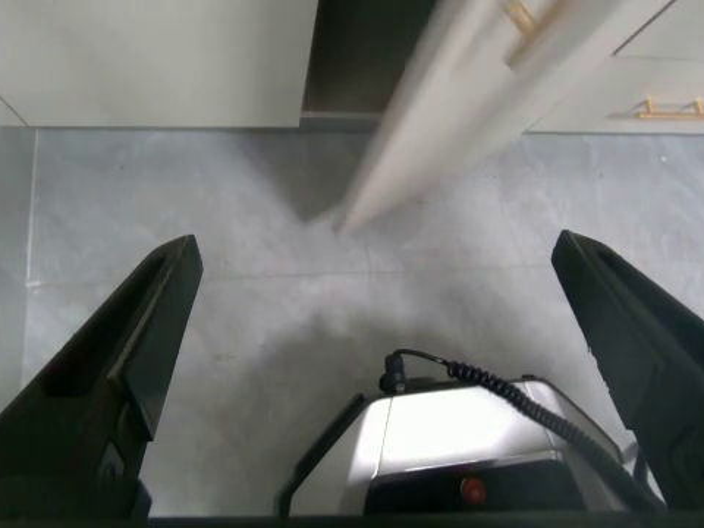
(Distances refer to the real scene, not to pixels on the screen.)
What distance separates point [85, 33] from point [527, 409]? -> About 67.0 centimetres
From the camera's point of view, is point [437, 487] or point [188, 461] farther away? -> Point [188, 461]
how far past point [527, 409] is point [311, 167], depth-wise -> About 28.7 centimetres
